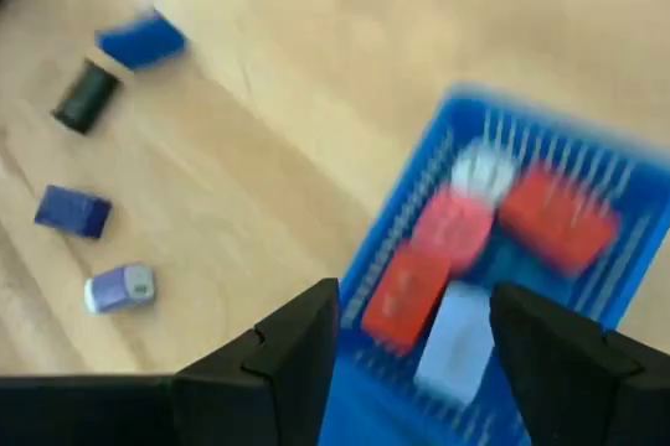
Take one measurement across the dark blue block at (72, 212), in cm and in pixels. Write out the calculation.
True size ~ 3.3 cm
Edge pixels: (67, 230), (78, 192)
Size in pixels = sqrt((78 - 67)**2 + (230 - 192)**2) = 40 px
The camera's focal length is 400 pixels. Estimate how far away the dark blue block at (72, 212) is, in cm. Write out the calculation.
Distance from the camera = focal length * true size / size in pixels = 400 * 3.3 / 40 = 33.0 cm
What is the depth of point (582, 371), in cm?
6.5
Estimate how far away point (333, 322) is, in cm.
9.3
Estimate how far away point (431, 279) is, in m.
0.185
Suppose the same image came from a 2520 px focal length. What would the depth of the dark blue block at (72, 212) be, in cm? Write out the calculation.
Distance from the camera = focal length * true size / size in pixels = 2520 * 3.3 / 40 = 207.9 cm
